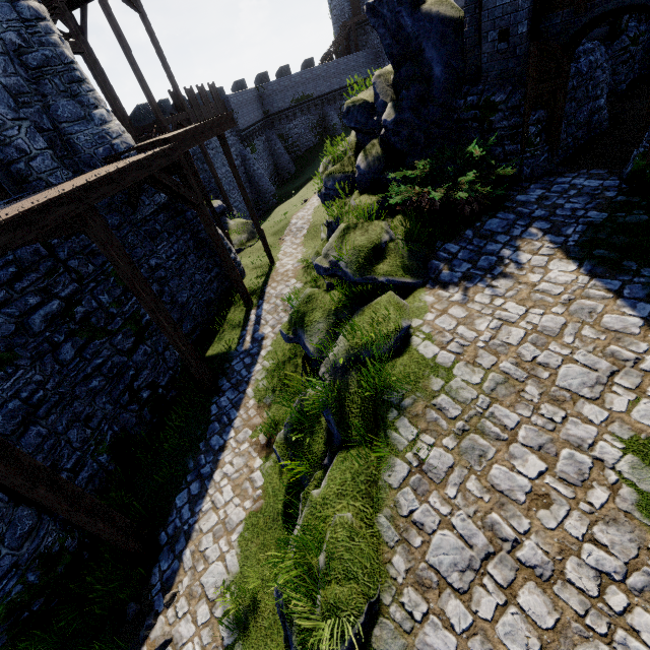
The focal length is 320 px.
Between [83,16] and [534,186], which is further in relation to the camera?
[83,16]

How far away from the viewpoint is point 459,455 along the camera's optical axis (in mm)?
4234

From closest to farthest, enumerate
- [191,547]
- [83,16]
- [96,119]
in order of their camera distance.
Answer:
[191,547] < [96,119] < [83,16]

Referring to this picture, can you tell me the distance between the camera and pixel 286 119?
35.3 m

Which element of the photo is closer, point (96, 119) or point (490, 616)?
point (490, 616)

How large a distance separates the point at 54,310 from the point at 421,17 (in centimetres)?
1159

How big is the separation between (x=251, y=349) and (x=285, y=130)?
33.7 m

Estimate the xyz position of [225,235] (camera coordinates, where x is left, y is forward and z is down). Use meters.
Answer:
(4.72, 15.50, -4.29)

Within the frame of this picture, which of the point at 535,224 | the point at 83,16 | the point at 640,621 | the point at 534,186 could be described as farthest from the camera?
the point at 83,16

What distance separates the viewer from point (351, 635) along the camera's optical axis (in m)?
3.24

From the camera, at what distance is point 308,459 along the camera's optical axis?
18.6 feet

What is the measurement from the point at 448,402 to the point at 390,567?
218cm

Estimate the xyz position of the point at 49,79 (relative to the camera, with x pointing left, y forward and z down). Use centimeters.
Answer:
(740, 873, -659)

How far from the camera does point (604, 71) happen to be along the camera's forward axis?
855cm

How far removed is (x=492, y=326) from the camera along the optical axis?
535 centimetres

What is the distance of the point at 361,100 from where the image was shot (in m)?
10.4

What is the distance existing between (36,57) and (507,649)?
1462 centimetres

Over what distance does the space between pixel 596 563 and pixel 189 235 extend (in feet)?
44.1

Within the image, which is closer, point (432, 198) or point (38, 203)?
point (38, 203)

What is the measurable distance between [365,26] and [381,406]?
159ft

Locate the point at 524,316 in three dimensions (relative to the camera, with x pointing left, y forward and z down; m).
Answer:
(-3.23, 5.27, -0.14)

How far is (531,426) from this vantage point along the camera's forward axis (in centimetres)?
419

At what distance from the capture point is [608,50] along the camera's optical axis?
10609mm
